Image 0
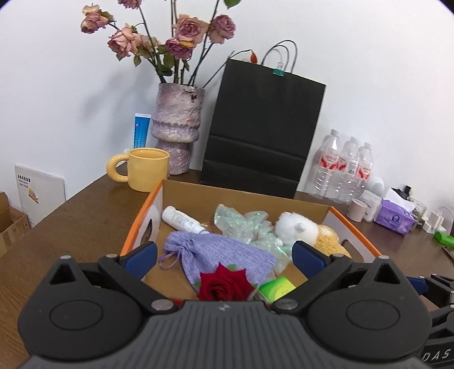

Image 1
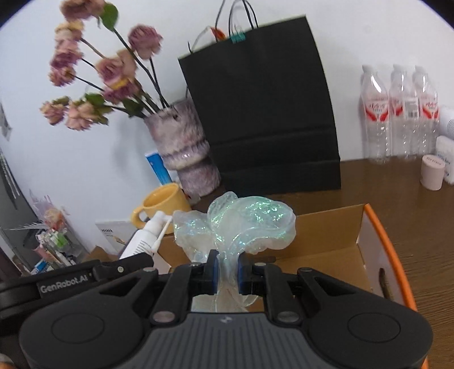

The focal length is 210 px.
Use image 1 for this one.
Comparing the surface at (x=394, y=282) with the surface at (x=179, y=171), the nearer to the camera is the surface at (x=394, y=282).
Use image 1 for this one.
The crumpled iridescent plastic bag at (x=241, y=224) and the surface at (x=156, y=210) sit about 0.317 m from each other.
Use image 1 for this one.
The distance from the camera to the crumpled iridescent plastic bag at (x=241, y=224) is 0.142 m.
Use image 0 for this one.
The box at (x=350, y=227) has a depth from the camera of 0.320 m.
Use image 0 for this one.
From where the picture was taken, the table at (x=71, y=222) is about 0.283 m away.
